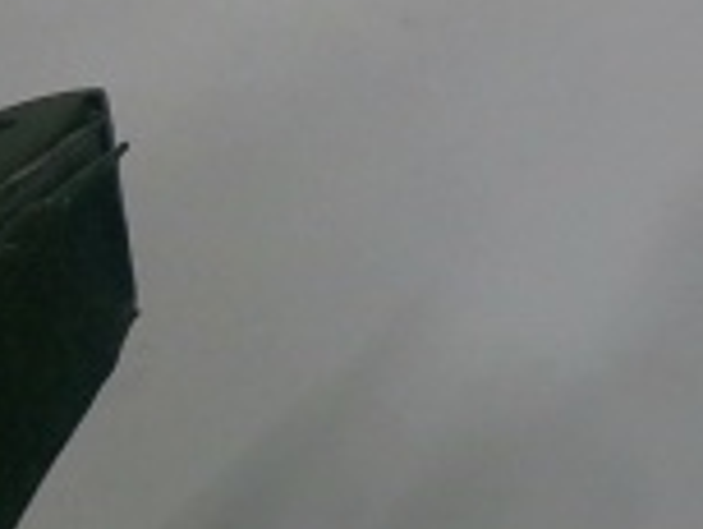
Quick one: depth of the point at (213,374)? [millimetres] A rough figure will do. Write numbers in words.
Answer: One hundred forty-one millimetres
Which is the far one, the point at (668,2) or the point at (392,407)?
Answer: The point at (668,2)
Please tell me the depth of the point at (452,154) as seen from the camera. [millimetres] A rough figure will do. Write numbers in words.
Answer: One hundred fifty-six millimetres
